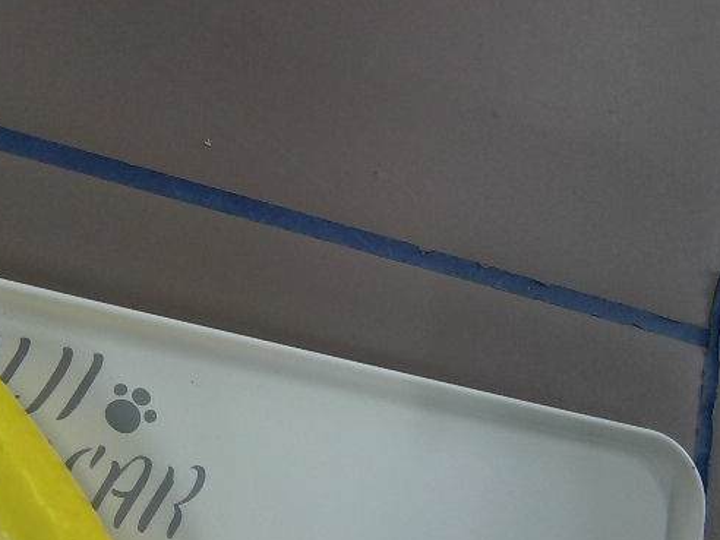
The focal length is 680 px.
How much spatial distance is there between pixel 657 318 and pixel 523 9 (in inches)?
6.85

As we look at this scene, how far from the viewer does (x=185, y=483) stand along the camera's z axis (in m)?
0.274

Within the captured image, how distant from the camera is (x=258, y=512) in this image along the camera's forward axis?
28.1cm

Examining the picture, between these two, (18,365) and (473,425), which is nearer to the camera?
(18,365)

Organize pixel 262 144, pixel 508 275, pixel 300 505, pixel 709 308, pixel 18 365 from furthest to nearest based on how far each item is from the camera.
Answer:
pixel 709 308, pixel 508 275, pixel 262 144, pixel 300 505, pixel 18 365

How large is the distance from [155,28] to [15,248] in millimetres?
115

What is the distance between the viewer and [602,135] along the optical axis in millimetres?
362

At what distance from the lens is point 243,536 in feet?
0.910

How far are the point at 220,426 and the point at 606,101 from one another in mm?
257

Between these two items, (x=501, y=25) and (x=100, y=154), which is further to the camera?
(x=501, y=25)

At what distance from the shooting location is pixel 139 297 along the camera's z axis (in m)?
0.282

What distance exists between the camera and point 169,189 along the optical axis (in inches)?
11.51

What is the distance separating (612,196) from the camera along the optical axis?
35.8 centimetres

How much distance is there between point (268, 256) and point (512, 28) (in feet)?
0.581

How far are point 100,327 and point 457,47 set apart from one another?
0.217m

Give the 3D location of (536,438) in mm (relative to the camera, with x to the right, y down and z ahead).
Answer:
(82, 79, 322)

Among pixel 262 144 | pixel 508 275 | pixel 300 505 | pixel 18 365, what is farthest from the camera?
pixel 508 275

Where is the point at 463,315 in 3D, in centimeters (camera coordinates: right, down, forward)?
(4.8, 2.1, 32.3)

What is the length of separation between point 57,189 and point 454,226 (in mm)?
179

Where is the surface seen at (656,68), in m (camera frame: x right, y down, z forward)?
(0.161, -0.110, 0.379)

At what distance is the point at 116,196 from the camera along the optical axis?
0.285 metres

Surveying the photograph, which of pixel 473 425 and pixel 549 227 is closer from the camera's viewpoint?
pixel 473 425

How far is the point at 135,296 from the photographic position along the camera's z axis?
282 millimetres
